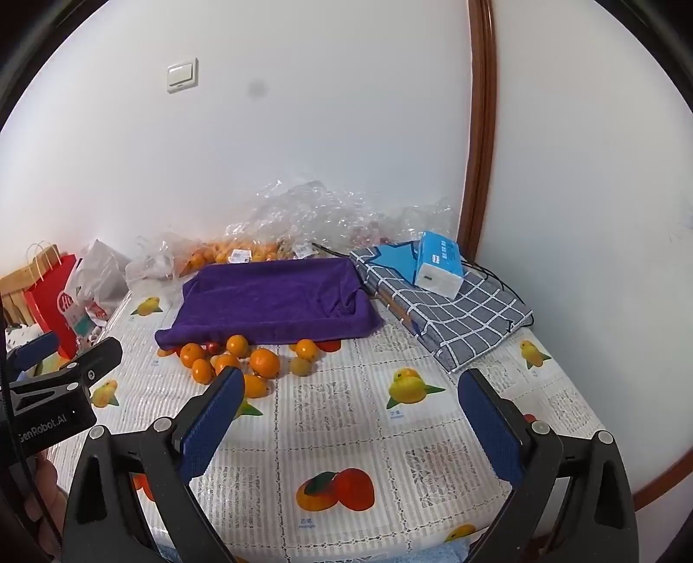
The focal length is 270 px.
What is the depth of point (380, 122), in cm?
58.5
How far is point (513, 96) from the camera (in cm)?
45.0
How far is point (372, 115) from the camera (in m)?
0.573
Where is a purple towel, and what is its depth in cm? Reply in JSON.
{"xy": [282, 302], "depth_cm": 49.7}
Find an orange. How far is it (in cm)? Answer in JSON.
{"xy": [263, 360], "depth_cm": 34.1}
